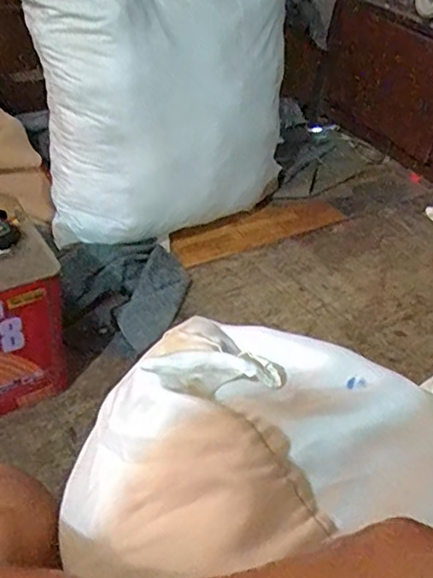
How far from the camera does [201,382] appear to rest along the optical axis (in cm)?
32.1

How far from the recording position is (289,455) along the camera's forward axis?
0.27 meters

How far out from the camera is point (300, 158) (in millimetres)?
1679

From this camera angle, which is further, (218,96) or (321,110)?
(321,110)

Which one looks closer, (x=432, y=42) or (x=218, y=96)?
(x=218, y=96)

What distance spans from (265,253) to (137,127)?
435 mm

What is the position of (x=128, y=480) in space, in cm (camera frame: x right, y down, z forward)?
(-4.2, 9.1, 28.4)

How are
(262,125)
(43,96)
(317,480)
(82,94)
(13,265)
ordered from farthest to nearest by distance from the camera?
(262,125) → (43,96) → (82,94) → (13,265) → (317,480)

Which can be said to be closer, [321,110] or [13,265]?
[13,265]

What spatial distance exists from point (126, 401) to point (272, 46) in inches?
45.71

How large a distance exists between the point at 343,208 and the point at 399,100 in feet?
1.44

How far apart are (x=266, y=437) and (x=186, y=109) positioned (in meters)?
0.92

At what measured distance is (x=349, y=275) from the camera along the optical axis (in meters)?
1.31

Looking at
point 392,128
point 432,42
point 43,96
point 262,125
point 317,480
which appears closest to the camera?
point 317,480

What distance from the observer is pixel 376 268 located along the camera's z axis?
1329 mm

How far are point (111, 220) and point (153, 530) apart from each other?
93.8 centimetres

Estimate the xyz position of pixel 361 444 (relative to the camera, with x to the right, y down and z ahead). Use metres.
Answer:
(0.073, 0.078, 0.298)

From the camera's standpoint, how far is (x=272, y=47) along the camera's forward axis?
1288 mm

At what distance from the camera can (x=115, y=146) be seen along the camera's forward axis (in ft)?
3.53

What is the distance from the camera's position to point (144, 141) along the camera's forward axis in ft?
3.57

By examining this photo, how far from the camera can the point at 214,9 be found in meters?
1.15

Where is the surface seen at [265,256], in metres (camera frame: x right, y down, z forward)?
(0.111, -0.075, 1.342)

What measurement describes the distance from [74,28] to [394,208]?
2.985ft
